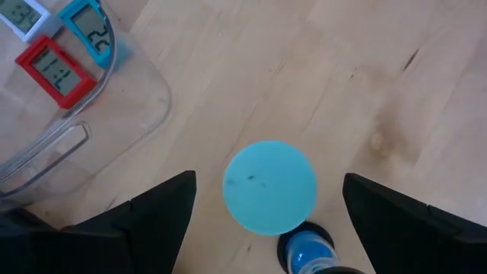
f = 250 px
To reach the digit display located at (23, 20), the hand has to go left.
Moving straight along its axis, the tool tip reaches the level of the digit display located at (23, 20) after 14.5 cm.
